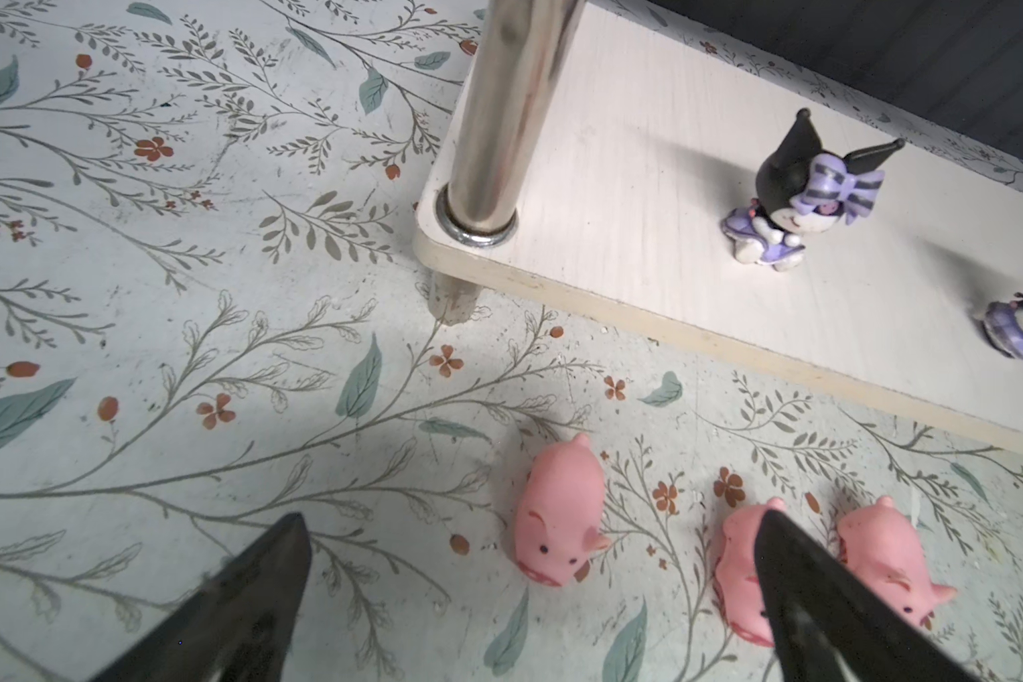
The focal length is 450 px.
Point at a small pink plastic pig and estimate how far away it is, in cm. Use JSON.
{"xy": [560, 507], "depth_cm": 16.3}
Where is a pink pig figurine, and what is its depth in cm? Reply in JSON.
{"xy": [739, 588], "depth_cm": 17.6}
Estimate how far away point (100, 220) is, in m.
0.188
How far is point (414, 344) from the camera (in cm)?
20.3
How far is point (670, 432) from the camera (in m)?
0.220
